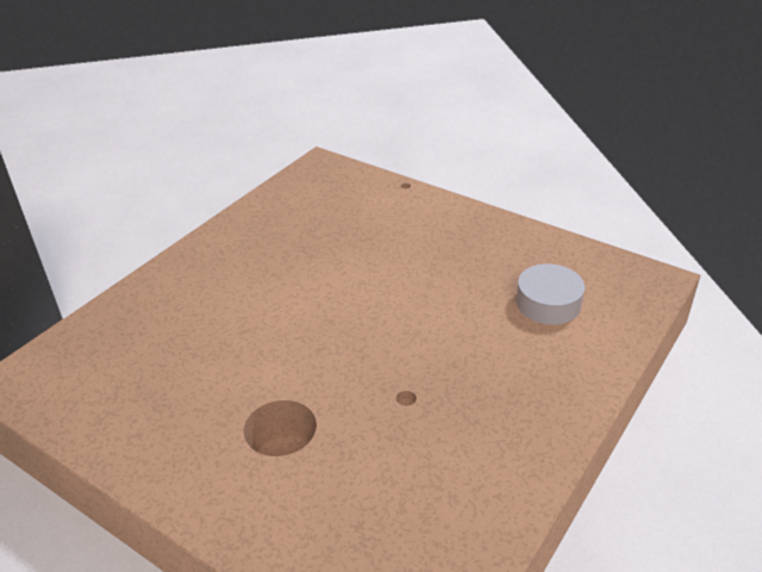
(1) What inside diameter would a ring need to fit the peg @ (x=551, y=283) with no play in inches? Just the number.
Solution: 0.9
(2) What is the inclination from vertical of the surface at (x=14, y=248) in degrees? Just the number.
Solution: 0
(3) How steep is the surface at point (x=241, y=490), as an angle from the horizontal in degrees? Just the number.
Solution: 0
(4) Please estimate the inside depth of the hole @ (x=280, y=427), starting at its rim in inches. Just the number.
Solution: 0.7
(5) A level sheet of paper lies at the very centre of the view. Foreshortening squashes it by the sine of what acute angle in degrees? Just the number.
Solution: 39
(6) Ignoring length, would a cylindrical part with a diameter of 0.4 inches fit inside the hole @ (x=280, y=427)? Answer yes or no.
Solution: yes
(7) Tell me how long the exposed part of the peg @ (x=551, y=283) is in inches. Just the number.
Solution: 0.3
